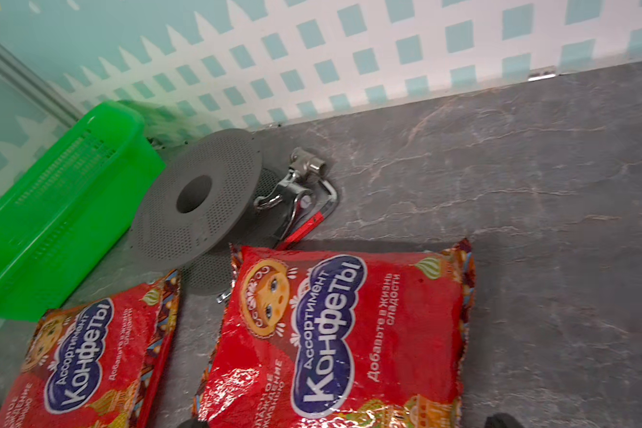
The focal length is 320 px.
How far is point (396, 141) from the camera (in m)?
0.393
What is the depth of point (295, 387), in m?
0.250
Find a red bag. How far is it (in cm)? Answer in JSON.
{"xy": [328, 395], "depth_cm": 22.5}
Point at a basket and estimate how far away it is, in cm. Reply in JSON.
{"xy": [58, 219], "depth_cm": 46.0}
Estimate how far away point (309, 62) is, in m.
0.452
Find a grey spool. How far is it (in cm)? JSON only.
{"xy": [196, 213], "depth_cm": 37.8}
